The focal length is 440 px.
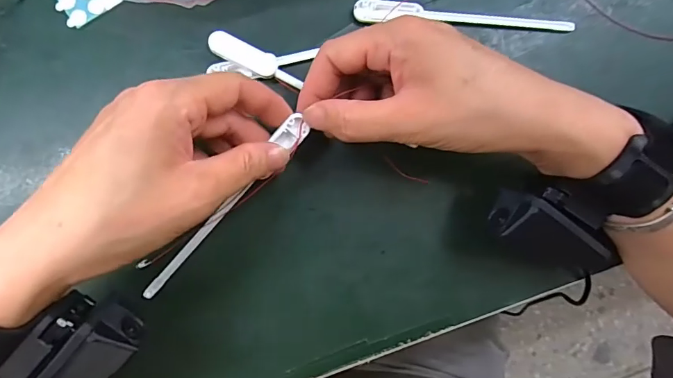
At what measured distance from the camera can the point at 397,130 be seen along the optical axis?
0.708 ft

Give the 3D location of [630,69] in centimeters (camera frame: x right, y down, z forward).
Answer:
(19.5, -8.0, 29.4)

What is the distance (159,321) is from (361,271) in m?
0.129

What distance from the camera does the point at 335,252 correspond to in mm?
281

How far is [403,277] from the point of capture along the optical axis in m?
0.280

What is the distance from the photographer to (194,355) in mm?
274

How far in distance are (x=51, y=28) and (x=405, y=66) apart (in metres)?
0.227

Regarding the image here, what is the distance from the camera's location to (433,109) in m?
0.208

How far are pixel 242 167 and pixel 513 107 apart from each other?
13.2 centimetres

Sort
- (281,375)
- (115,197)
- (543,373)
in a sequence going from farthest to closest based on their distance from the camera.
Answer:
(543,373) > (281,375) > (115,197)

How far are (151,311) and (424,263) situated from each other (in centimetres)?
17.2

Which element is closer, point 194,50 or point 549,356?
point 194,50

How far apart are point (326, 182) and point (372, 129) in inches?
2.76

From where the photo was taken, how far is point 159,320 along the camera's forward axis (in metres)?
0.271

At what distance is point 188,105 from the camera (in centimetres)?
19.3

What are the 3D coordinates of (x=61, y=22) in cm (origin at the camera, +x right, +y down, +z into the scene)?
(-17.8, -10.8, 27.1)

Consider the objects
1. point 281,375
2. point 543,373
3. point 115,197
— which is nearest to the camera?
point 115,197

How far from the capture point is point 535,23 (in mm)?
290

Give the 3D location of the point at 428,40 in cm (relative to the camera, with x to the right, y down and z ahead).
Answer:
(4.4, -7.2, 20.8)

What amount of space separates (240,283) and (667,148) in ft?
0.778

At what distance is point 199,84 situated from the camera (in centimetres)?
19.9

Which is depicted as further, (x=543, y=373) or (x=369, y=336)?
(x=543, y=373)
